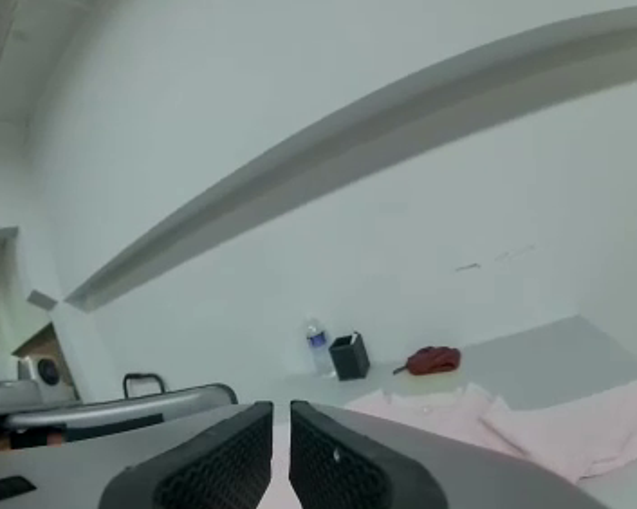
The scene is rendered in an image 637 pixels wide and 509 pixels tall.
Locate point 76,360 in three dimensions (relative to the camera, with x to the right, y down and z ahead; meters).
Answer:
(-1.731, 0.759, 1.423)

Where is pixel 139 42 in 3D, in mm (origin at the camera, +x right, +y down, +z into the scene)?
(-725, -944, 866)

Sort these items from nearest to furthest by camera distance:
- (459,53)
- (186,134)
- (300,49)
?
(459,53)
(300,49)
(186,134)

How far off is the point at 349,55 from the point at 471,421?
34.22 inches

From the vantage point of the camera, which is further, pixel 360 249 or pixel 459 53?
pixel 360 249

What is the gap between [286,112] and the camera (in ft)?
2.300

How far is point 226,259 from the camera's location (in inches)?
39.92

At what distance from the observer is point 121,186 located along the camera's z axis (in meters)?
0.994

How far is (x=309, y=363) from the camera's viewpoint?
948mm

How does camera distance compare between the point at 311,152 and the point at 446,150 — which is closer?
the point at 446,150

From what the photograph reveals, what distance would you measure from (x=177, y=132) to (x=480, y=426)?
1.177 m

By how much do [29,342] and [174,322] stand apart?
326.4cm

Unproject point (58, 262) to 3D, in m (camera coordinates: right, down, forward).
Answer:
(-1.772, 0.028, 1.376)

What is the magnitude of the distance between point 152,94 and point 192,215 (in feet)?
1.700

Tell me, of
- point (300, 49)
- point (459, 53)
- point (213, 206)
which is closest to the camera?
point (459, 53)

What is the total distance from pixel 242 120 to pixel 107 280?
1356 millimetres

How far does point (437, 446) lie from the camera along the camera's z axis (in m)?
0.070

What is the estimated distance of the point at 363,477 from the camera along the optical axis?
63mm

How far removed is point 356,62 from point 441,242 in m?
0.524

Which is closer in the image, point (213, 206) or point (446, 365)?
point (446, 365)

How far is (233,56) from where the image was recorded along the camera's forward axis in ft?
2.402

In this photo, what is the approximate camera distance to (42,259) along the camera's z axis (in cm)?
137.3

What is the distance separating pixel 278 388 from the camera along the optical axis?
89.8 cm
